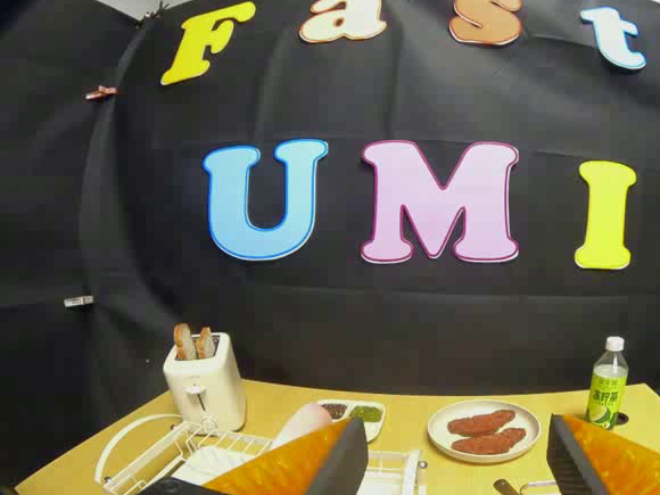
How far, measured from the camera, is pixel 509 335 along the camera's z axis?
0.750 m

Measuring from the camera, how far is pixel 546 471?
386 millimetres

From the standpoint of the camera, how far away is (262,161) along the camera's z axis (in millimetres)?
868

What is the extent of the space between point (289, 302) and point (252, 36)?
827 millimetres

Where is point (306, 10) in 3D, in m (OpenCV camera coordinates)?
(-0.145, -0.746, 0.846)

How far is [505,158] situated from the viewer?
73.9 centimetres

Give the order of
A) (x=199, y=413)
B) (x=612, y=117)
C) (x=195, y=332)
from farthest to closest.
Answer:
(x=195, y=332) > (x=612, y=117) > (x=199, y=413)

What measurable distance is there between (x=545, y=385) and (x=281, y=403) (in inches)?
24.54

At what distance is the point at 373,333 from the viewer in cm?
82.2

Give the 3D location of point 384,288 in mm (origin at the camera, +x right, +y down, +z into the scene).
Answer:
(118, 103, 813)

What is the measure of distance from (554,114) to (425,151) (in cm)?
33.2

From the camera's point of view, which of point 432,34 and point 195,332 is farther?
point 195,332

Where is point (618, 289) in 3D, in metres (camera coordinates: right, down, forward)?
(0.674, 0.110, 0.685)

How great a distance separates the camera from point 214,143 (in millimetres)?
900

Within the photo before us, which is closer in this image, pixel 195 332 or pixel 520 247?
pixel 520 247

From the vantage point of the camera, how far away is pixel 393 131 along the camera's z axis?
797mm

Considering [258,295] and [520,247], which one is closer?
[520,247]

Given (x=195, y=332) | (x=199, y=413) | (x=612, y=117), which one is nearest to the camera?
(x=199, y=413)

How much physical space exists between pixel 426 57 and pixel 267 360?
0.920 metres

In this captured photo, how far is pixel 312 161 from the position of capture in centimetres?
83.9

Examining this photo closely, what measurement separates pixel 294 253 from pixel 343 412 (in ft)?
1.341

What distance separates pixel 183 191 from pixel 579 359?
1113 mm

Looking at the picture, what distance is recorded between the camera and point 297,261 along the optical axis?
85.7cm
